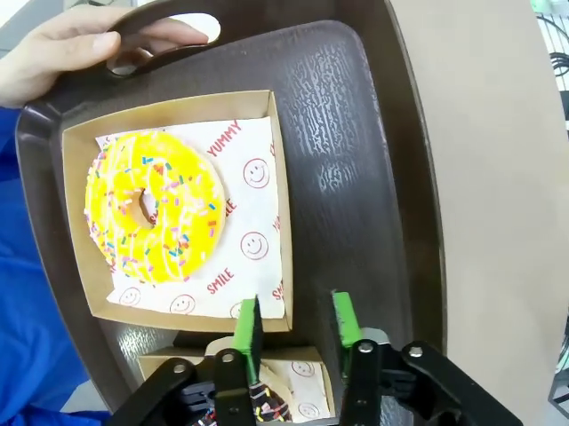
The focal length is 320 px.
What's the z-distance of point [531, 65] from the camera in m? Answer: About 0.317 meters.
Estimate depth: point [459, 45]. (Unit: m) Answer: Somewhere near 0.332 meters.
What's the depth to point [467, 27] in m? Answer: Maybe 0.324 meters.
